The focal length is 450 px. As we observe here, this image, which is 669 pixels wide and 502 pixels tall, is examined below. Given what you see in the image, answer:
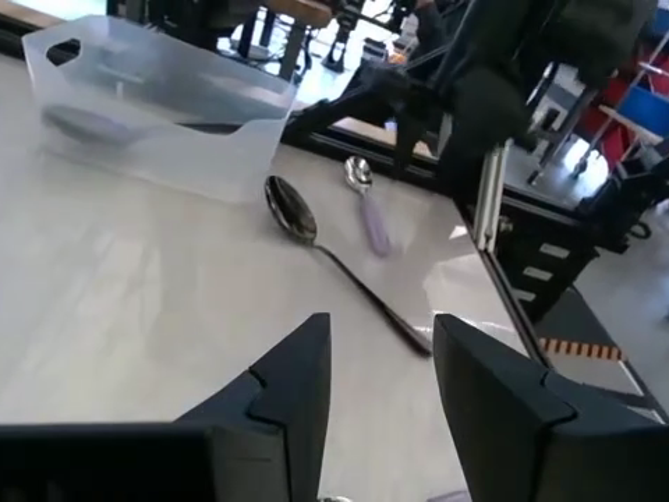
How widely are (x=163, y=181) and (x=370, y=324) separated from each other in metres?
0.22

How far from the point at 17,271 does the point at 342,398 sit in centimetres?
20.9

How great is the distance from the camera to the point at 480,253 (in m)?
0.50

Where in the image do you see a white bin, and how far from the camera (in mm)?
[158, 103], 499 mm

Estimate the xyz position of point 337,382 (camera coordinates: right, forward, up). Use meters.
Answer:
(0.002, 0.284, -0.083)

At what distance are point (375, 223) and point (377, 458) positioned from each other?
26.2cm

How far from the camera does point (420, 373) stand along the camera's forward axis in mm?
316

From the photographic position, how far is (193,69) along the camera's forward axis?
48.2 centimetres

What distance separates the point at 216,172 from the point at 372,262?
15.9cm

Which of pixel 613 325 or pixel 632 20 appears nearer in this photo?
pixel 632 20

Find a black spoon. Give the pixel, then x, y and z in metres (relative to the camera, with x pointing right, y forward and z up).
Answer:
[337, 265], at (0.003, 0.387, -0.013)

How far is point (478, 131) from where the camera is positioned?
0.40 meters

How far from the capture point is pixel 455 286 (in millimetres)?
424

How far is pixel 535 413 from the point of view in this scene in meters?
0.06

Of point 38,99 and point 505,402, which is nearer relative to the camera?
point 505,402

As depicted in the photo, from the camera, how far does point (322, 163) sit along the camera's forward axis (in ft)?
1.81

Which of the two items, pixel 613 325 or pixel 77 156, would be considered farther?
pixel 613 325

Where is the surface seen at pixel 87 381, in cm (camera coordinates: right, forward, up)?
(-12.5, 22.8, -6.6)

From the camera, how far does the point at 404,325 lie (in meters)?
0.34
